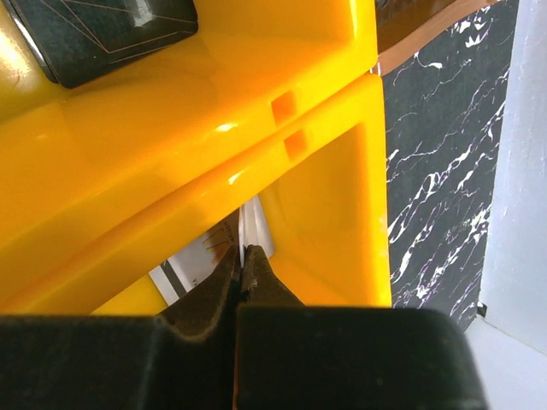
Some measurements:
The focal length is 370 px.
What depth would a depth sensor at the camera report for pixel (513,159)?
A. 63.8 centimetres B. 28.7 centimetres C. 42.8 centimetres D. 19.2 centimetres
C.
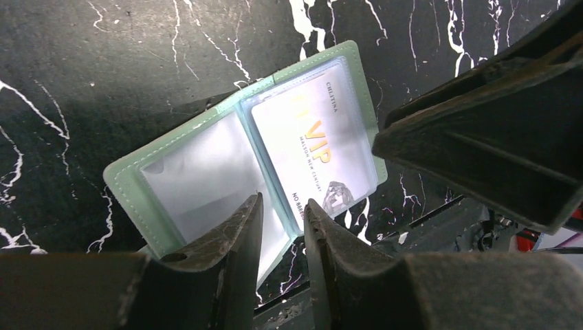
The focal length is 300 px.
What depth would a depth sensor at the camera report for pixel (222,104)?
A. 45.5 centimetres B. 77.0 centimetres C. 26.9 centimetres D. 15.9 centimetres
D.
